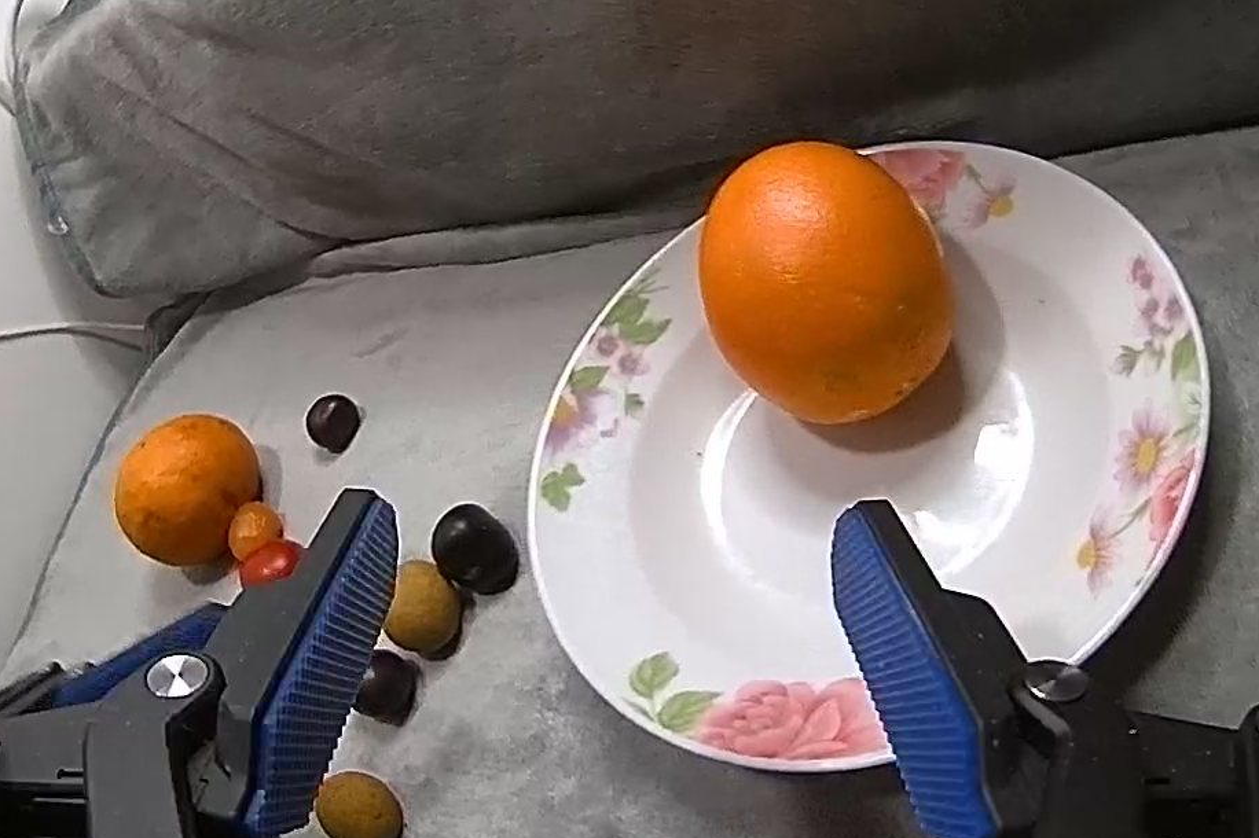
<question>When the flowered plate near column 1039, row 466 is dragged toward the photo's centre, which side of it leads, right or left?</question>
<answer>left</answer>
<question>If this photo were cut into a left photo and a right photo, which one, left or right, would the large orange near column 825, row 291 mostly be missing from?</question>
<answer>left</answer>
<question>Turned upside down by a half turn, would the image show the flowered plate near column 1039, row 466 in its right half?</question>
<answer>no</answer>
